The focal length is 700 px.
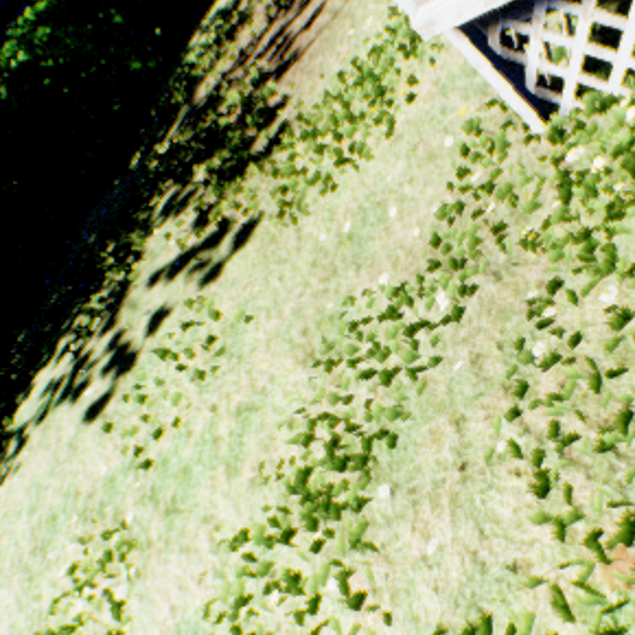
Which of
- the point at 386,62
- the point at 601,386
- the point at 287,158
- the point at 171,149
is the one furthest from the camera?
the point at 171,149

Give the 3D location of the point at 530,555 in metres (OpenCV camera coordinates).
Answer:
(0.77, 0.86, 2.38)

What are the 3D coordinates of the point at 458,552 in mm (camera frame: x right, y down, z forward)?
(566, 938, 2669)

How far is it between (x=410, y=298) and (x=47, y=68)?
40.5 feet

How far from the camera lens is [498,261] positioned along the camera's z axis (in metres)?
3.59

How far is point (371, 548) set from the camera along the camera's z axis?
10.0 feet

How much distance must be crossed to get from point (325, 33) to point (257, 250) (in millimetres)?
2998

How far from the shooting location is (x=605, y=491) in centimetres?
222

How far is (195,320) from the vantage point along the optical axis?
6708 millimetres

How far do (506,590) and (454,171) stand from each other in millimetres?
2801

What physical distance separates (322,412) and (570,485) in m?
1.91

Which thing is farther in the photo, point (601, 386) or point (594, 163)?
point (594, 163)

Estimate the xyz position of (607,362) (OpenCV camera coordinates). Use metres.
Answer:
(1.15, 0.18, 2.60)

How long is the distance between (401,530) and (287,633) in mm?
842

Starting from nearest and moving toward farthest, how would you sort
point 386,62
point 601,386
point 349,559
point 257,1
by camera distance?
point 601,386 → point 349,559 → point 386,62 → point 257,1

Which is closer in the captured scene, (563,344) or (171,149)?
(563,344)

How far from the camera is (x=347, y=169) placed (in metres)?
5.80

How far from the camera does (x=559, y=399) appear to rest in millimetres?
2670

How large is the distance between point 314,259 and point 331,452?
211cm

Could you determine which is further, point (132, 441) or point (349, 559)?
point (132, 441)

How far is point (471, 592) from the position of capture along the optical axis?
2509mm

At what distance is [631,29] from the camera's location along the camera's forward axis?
9.89ft

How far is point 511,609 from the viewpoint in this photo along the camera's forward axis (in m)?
2.27
